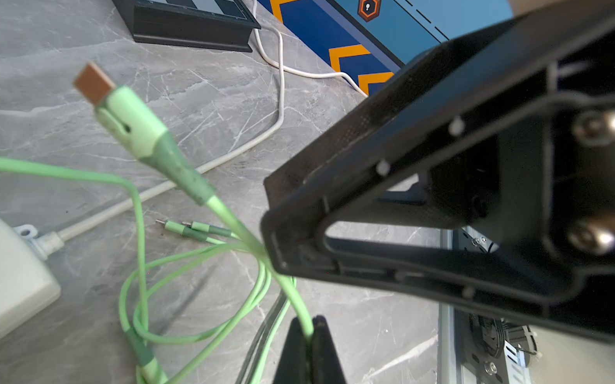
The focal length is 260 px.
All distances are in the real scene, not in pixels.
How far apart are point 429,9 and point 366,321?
0.495m

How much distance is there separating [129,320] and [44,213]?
0.085 metres

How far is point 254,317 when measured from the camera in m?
0.203

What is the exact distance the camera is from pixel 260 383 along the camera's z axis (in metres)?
0.184

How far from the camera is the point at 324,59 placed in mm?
568

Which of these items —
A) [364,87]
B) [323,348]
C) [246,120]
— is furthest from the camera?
[364,87]

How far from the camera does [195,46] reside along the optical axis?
32.6cm

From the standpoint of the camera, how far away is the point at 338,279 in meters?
0.068

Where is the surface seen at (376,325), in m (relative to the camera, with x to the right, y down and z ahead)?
(0.067, 0.120, 0.256)

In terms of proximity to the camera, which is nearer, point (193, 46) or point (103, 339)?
point (103, 339)

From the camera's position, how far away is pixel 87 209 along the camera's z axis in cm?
18.3

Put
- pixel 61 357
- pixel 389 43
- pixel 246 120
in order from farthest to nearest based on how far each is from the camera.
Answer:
pixel 389 43 > pixel 246 120 > pixel 61 357

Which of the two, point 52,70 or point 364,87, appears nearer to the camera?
point 52,70

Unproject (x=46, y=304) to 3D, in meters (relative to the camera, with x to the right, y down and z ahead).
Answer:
(-0.142, 0.057, 0.146)

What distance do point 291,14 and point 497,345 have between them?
2.054 feet

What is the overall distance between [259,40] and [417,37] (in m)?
0.301

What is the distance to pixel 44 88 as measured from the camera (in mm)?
208

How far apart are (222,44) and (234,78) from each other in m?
0.055

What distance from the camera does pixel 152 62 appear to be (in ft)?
0.916

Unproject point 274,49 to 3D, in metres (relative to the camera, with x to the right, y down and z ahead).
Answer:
(-0.055, -0.224, 0.429)

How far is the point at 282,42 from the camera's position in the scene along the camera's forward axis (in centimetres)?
43.4

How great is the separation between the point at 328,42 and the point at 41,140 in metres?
0.503

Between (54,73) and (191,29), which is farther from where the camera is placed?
(191,29)
